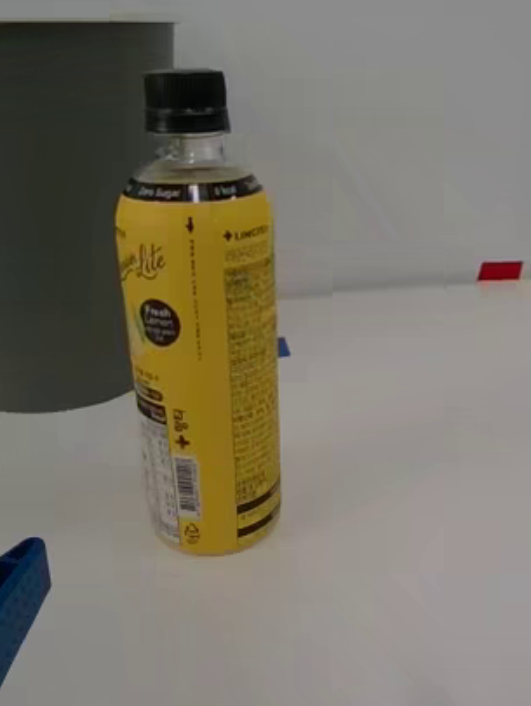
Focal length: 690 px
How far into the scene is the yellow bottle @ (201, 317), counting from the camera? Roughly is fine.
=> Around 262 millimeters
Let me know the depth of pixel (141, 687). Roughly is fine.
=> Around 253 millimeters
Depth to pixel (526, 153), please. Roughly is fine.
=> Around 597 millimeters
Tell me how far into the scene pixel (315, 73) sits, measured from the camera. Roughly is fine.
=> Around 537 millimeters
